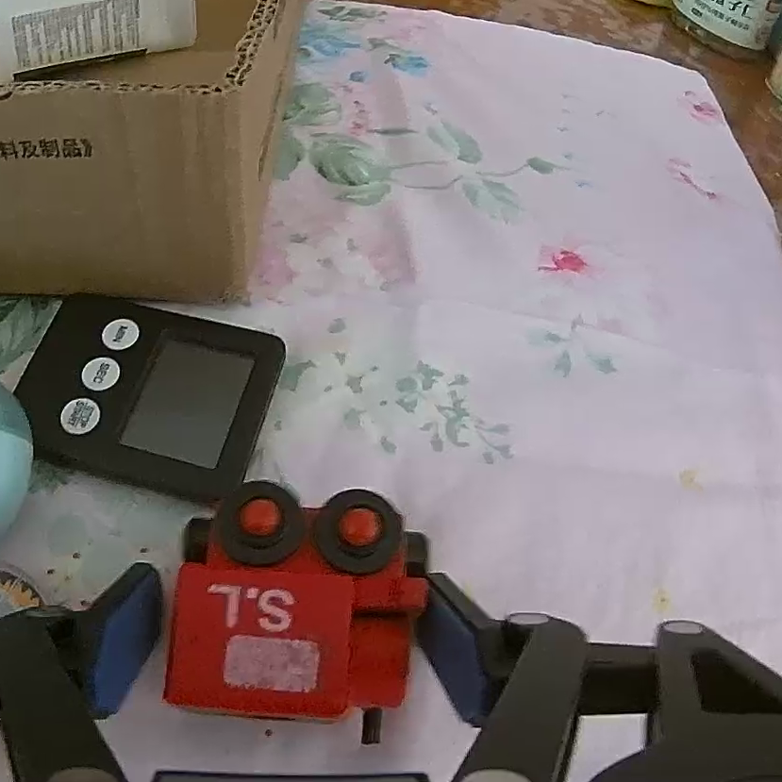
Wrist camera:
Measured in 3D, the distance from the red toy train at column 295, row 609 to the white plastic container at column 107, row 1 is 9.0 in.
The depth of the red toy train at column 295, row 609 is 4.8 in.
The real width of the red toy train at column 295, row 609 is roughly 1.8 in.
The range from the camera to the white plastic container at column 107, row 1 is 8.9 in.
